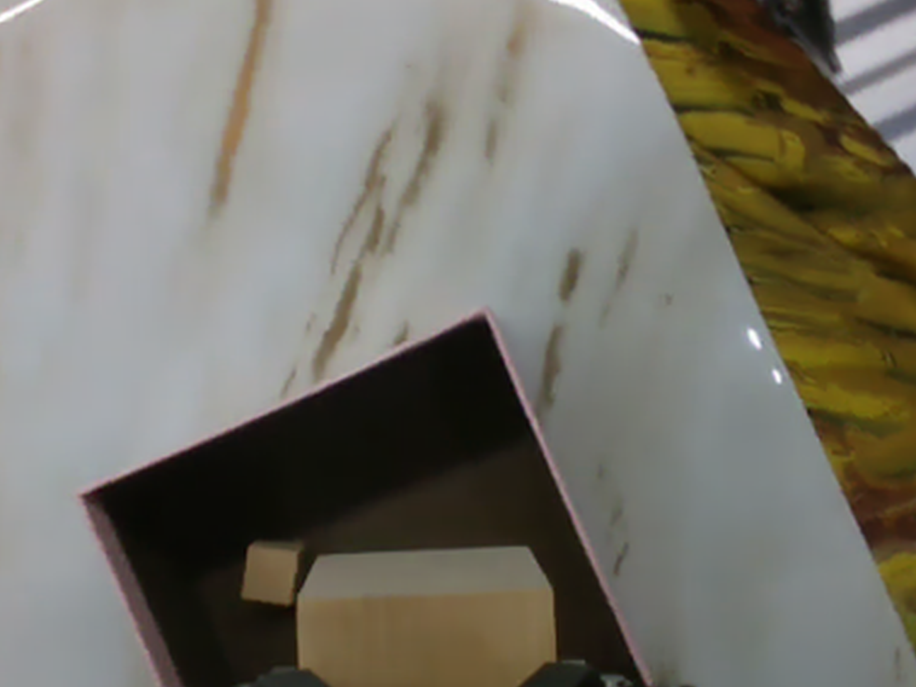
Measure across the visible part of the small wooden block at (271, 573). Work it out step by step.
Actual size ≈ 2.1 cm
Opposite edges: (267, 603), (276, 543)
Size in the image = sqrt((276 - 267)^2 + (603 - 543)^2) = 61 px
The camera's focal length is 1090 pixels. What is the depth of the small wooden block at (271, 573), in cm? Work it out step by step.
Depth = focal length * actual size / size in the image = 1090 * 2.1 / 61 = 37.5 cm
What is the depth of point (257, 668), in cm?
41.2
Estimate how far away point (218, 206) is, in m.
0.41
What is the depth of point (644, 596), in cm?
41.0
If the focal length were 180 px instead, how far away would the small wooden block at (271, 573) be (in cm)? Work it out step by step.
Depth = focal length * actual size / size in the image = 180 * 2.1 / 61 = 6.2 cm
